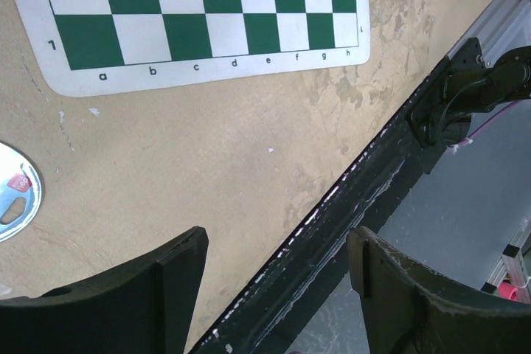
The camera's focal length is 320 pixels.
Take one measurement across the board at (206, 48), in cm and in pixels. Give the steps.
Real size ~ 33.3 cm
Edge pixels: (32, 48), (369, 48)
Size in the image = 369 - 32 = 337 px
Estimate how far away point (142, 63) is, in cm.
25.9
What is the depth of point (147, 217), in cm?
28.7
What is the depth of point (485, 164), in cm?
61.0
